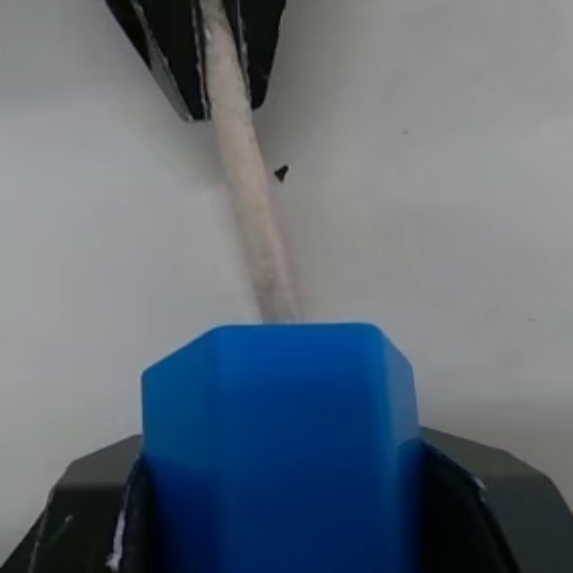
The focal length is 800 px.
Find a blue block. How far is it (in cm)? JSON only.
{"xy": [277, 466], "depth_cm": 7.7}
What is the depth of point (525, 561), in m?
0.07
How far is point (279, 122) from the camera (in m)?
0.12
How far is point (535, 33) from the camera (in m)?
0.12
